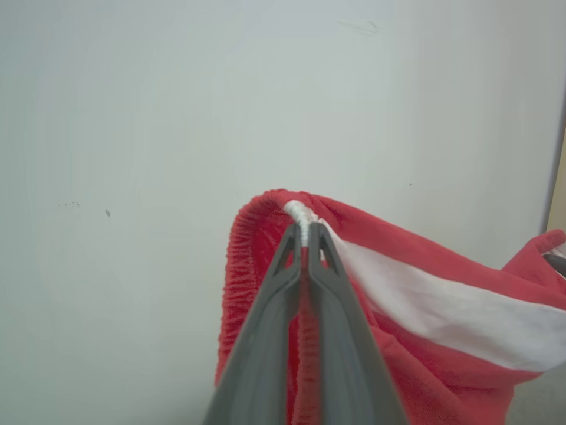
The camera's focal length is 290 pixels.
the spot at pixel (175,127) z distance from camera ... 36.6 centimetres
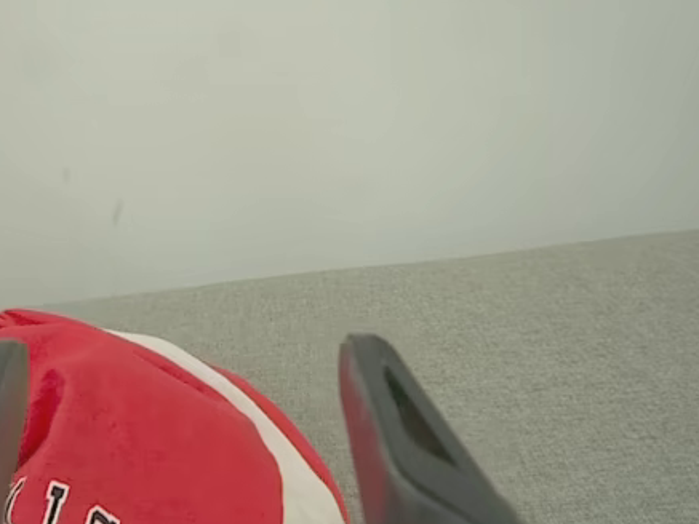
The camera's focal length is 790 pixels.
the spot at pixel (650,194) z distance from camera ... 60.5 centimetres
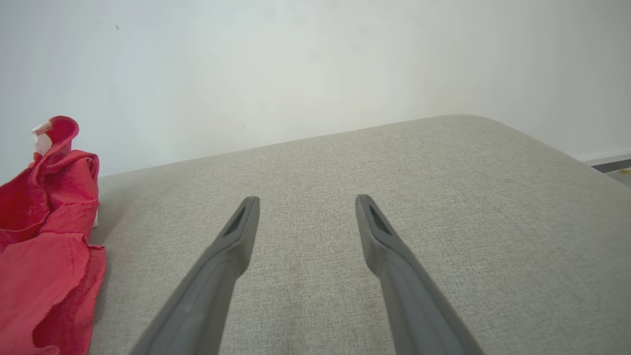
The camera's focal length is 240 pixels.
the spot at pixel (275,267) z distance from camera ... 19.8 centimetres
